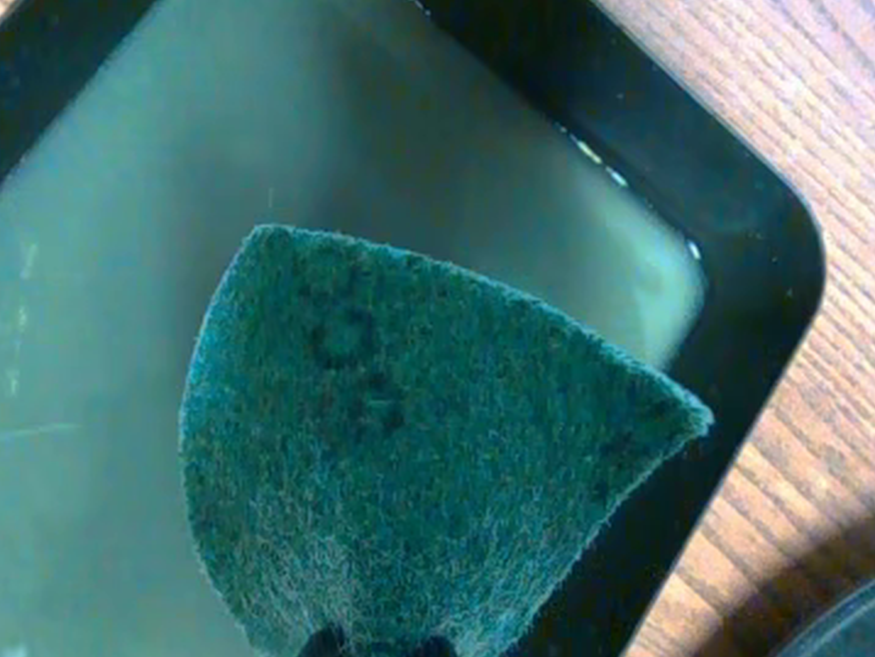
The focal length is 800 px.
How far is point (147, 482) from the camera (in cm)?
19.2
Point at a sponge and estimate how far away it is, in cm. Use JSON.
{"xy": [409, 443], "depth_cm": 9.4}
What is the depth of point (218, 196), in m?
0.20
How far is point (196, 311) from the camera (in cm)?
19.6
